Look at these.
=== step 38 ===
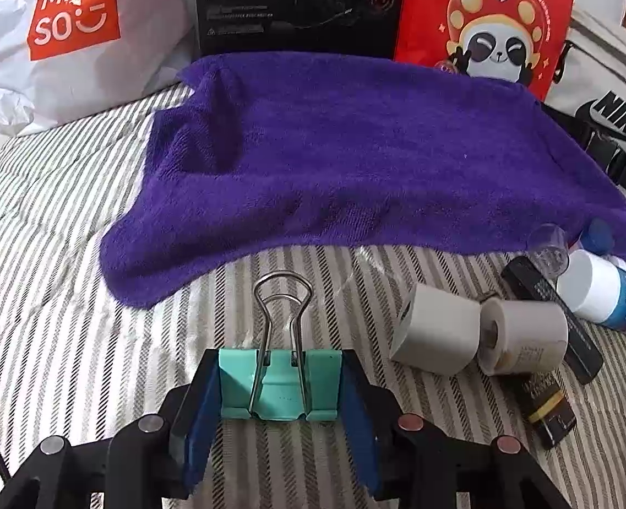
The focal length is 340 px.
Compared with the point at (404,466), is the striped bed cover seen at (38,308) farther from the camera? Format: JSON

{"answer": true}

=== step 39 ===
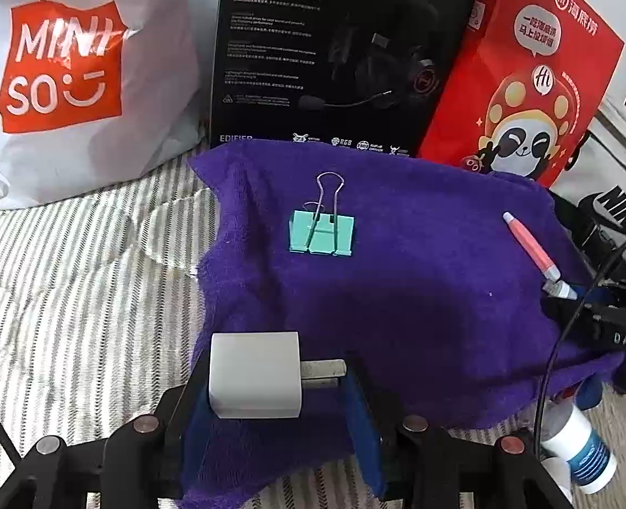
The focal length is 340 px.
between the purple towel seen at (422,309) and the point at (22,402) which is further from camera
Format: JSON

{"answer": "purple towel seen at (422,309)"}

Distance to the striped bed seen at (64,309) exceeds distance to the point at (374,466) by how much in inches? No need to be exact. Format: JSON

{"answer_in": 4}

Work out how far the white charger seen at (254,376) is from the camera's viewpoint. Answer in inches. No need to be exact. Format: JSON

{"answer_in": 4}

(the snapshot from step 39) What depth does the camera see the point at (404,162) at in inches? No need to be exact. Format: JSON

{"answer_in": 11}

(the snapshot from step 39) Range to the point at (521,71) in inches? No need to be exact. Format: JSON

{"answer_in": 10}

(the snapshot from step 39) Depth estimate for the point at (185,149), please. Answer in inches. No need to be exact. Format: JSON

{"answer_in": 11}

